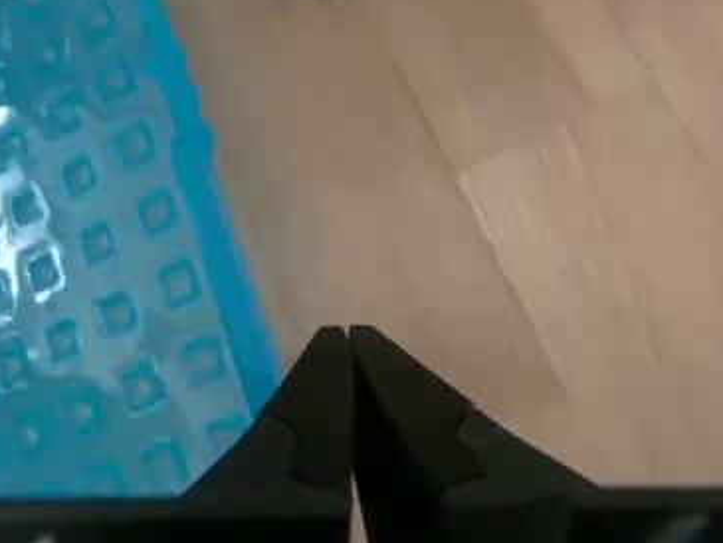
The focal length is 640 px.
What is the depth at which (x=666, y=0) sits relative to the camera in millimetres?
149

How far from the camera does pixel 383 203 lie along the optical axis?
152mm

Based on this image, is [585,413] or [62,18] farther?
[62,18]

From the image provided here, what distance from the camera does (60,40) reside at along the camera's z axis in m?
0.162

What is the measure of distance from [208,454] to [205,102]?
0.088m

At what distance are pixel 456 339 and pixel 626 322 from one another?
0.035 metres

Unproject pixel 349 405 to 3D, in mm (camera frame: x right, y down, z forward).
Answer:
(-2, 16, 77)

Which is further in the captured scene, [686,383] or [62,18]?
[62,18]

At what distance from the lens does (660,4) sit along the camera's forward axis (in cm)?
14.9

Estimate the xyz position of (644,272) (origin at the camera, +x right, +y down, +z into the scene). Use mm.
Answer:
(59, 0, 142)

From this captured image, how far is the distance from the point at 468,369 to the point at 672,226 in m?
0.052

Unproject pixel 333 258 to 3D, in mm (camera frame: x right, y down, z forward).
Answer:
(-7, -3, 152)

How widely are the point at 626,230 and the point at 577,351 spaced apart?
0.028m

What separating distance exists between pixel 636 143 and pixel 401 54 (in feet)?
0.187

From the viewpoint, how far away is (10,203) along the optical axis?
0.160 metres

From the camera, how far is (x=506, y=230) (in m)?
0.147

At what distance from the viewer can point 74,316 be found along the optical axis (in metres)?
0.153

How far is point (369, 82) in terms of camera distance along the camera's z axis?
0.157 m

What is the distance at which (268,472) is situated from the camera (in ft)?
0.199

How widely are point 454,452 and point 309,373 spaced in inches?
1.00
